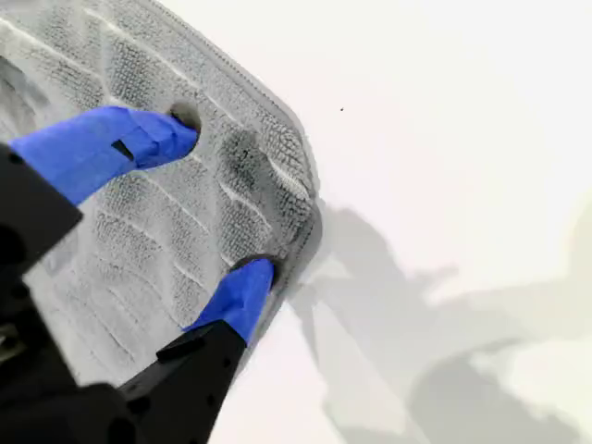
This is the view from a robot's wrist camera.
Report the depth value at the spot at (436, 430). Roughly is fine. Approximately 6 in
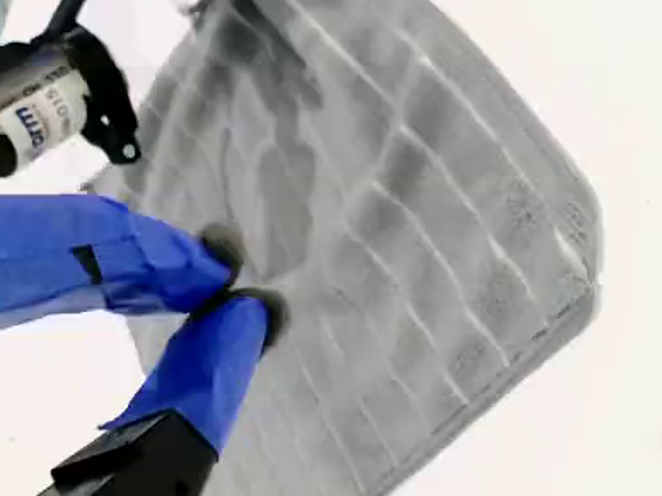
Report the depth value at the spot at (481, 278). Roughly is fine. Approximately 11 in
